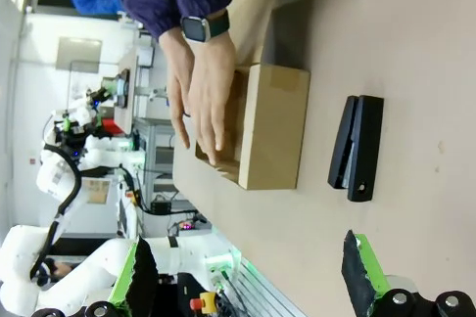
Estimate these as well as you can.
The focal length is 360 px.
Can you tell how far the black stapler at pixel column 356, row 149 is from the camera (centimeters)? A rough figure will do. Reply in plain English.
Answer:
From the lens, the black stapler at pixel column 356, row 149 is about 38 cm away.
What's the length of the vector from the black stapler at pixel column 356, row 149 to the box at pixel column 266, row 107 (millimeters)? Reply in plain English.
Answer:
Going straight from the black stapler at pixel column 356, row 149 to the box at pixel column 266, row 107 covers 155 mm.
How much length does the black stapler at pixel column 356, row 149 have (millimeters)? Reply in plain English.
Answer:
The span of the black stapler at pixel column 356, row 149 along its longest direction is 119 mm.
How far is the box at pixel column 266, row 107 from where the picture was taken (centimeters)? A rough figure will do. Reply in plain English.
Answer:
The distance from the camera to the box at pixel column 266, row 107 is 50 cm.
